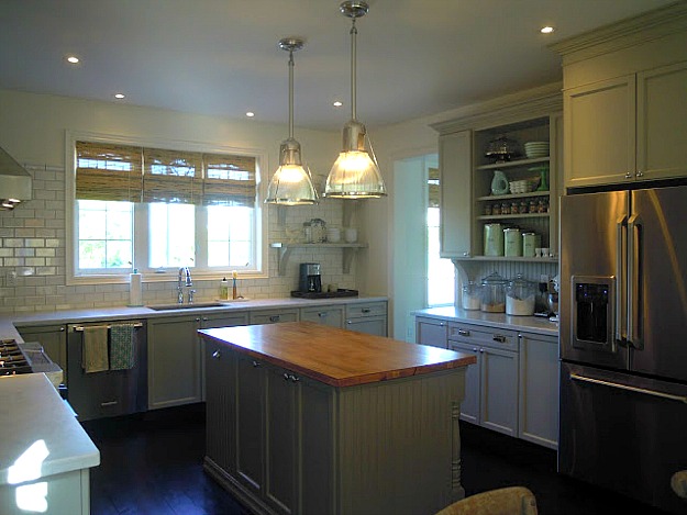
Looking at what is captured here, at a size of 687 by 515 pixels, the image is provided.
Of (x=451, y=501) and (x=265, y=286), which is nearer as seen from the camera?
(x=451, y=501)

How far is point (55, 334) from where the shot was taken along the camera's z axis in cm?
419

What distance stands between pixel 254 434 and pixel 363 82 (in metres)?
2.71

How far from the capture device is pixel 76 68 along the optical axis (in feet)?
13.2

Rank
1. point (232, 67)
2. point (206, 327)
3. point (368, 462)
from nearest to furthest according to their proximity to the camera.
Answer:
point (368, 462) → point (232, 67) → point (206, 327)

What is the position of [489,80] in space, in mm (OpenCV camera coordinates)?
(1111, -1345, 4359)

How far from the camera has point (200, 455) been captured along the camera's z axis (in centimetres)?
398

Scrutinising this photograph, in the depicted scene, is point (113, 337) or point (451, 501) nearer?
point (451, 501)

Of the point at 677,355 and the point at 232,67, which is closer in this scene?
the point at 677,355

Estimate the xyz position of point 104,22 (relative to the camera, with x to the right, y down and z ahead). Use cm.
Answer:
(-133, -131, 319)

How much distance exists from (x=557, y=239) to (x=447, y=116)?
177 centimetres

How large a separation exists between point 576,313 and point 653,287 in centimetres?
48

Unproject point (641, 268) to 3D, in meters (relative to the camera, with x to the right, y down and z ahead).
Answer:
(1.59, 0.06, 3.07)

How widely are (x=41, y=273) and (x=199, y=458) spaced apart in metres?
2.10

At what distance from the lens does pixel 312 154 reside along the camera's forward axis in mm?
6125

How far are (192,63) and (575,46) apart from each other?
2.46 metres

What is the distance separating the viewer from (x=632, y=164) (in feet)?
10.5

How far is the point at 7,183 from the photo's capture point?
2807 millimetres

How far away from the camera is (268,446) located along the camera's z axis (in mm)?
2930

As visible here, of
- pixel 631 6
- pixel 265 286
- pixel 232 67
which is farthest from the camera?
pixel 265 286

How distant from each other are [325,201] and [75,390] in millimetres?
3145

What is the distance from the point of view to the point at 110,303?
4.99m

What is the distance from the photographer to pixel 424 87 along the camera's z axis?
4527 millimetres
